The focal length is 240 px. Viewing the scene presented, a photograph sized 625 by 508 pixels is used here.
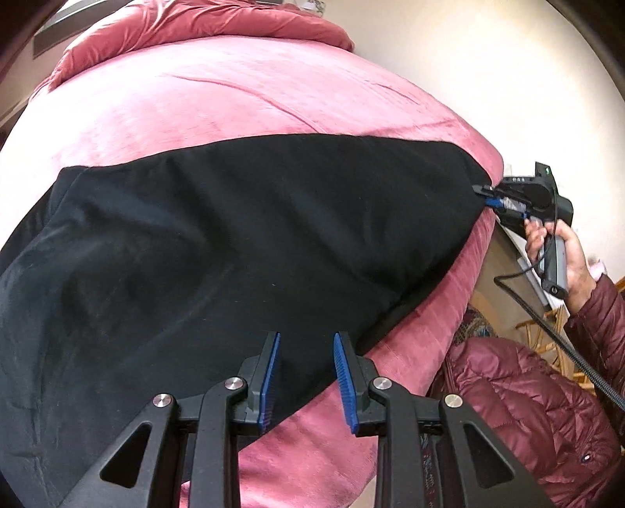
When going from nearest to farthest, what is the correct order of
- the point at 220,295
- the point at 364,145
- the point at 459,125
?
the point at 220,295, the point at 364,145, the point at 459,125

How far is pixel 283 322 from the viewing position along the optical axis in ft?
0.527

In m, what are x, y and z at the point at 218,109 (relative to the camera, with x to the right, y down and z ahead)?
(-0.131, -0.243, 0.278)

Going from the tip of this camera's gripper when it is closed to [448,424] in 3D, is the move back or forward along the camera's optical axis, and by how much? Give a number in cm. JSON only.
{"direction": "back", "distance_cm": 7.7}

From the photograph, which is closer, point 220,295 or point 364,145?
point 220,295

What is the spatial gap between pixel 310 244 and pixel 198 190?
0.110 meters

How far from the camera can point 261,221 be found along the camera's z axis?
193 mm

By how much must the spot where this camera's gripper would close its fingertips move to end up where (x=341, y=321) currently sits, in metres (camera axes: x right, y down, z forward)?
(0.026, 0.001, 0.043)

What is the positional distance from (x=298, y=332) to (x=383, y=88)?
31.92 inches

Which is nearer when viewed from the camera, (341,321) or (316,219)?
(341,321)

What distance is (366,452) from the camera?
0.139m

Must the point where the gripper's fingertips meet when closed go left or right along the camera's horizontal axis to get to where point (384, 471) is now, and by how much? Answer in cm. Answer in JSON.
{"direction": "right", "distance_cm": 2.0}

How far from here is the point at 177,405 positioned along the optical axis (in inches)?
2.59

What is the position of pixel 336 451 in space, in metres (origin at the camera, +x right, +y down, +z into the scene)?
(0.021, 0.127, 0.135)

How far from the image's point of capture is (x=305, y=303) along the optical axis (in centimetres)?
17.3

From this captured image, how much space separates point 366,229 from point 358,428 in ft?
0.604

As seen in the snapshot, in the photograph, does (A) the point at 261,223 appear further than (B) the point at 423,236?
No

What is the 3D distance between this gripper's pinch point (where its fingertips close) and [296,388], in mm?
44

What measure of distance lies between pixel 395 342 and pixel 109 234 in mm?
256

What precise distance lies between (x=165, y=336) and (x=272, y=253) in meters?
0.100

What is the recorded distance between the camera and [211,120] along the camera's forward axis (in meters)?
0.261

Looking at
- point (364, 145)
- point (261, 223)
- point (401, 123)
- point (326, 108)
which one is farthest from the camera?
point (401, 123)

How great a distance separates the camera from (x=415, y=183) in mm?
287

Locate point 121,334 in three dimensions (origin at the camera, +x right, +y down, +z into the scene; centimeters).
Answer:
(-12.7, 4.2, 12.4)

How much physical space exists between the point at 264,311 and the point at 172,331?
65mm

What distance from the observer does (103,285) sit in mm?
128

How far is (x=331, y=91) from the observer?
1.396ft
